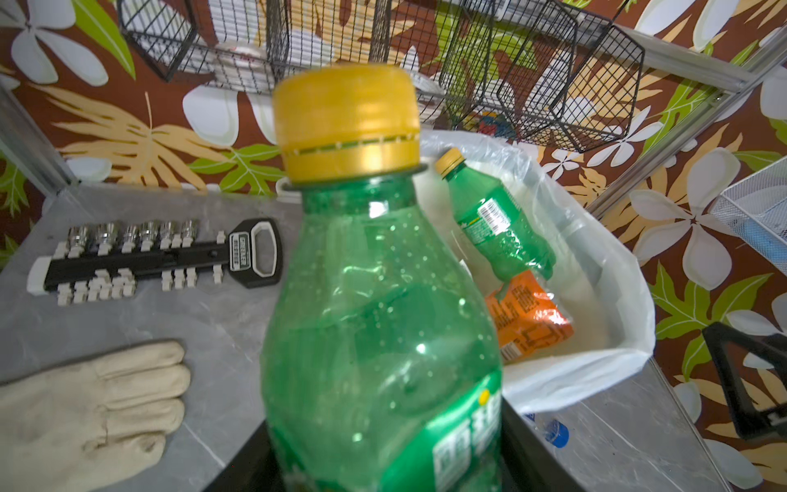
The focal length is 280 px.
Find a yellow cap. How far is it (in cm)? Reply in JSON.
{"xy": [345, 110], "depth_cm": 5.6}
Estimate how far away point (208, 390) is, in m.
0.370
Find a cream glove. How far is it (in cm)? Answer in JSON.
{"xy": [88, 417], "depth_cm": 31.4}
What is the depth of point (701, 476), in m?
0.475
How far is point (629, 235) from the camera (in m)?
0.708
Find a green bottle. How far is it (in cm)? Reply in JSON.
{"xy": [490, 217], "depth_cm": 27.5}
